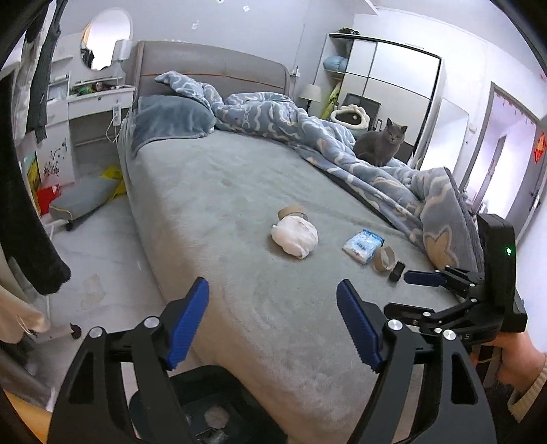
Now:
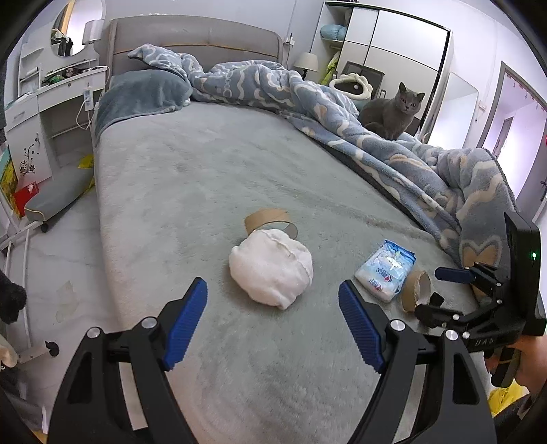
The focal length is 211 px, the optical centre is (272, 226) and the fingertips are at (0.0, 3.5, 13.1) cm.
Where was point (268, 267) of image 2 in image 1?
[294, 233]
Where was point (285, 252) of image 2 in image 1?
[303, 226]
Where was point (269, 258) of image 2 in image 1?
[295, 229]
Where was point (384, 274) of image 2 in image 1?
[360, 246]
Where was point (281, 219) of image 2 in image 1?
[299, 211]
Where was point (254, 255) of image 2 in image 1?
[287, 227]
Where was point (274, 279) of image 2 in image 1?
[298, 238]
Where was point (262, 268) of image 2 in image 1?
[291, 233]
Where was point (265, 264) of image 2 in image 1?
[293, 232]
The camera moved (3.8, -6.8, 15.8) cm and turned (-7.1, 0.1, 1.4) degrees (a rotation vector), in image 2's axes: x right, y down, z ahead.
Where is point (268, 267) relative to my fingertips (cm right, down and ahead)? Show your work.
Match in image 1: (294, 233)
Lens distortion: small
Without the rotation = (294, 233) rotated by (7.1, -0.1, -1.4) degrees = (294, 206)
Parallax in y = 206 - 267 = -61 px
Pixels from centre = 206 - 226 = -20 px
Depth = (focal length * move down - pixels from centre * move ahead) / parallax = (211 * (-6.8) - (-20) * 15.8) / (-61) = (-1434.8 - (-316)) / (-61) = -1118.8 / (-61) = 18.3 cm
Right of the camera = (x - centre x) * depth / focal length = (268 - 272) * 18.3 / 211 = -0.3 cm
Down from the camera = (y - centre y) * depth / focal length = (267 - 226) * 18.3 / 211 = 3.6 cm
Offset = (right, down, depth) - fingertips = (-0.3, 3.6, 18.3) - (0.0, 3.5, 13.1) = (-0.3, 0.1, 5.2) cm
Would the fingertips close on that exact spot? no
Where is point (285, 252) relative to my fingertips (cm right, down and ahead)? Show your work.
Match in image 1: (303, 226)
Lens distortion: small
Without the rotation = (303, 226) rotated by (7.1, -0.1, -1.4) degrees = (303, 199)
Parallax in y = 199 - 252 = -53 px
Pixels from centre = 199 - 226 = -27 px
Depth = (focal length * move down - pixels from centre * move ahead) / parallax = (211 * (-6.8) - (-27) * 15.8) / (-53) = (-1434.8 - (-426.6)) / (-53) = -1008.2 / (-53) = 19.0 cm
Right of the camera = (x - centre x) * depth / focal length = (285 - 272) * 19.0 / 211 = 1.2 cm
Down from the camera = (y - centre y) * depth / focal length = (252 - 226) * 19.0 / 211 = 2.3 cm
Offset = (right, down, depth) - fingertips = (1.2, 2.3, 19.0) - (0.0, 3.5, 13.1) = (1.2, -1.2, 5.9) cm
Would the fingertips close on that exact spot? no
